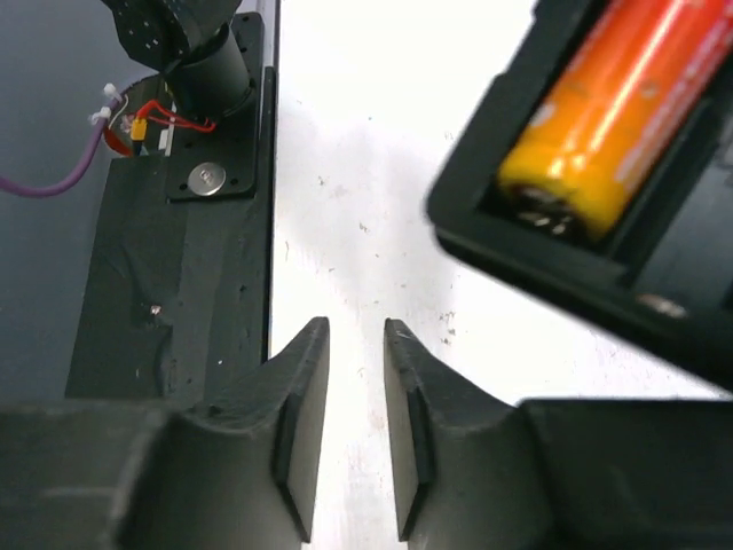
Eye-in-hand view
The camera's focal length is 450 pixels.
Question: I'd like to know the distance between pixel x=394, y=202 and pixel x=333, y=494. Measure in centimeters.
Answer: My estimate is 19.9 centimeters.

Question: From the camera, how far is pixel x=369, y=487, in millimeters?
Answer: About 259 millimeters from the camera.

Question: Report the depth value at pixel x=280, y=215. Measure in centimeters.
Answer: Somewhere near 33.7 centimeters.

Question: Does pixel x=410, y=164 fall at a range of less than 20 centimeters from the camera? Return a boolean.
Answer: False

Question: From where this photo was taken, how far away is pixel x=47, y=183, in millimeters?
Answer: Close to 367 millimeters.

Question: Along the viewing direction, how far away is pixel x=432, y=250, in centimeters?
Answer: Somewhere near 31.6 centimeters.

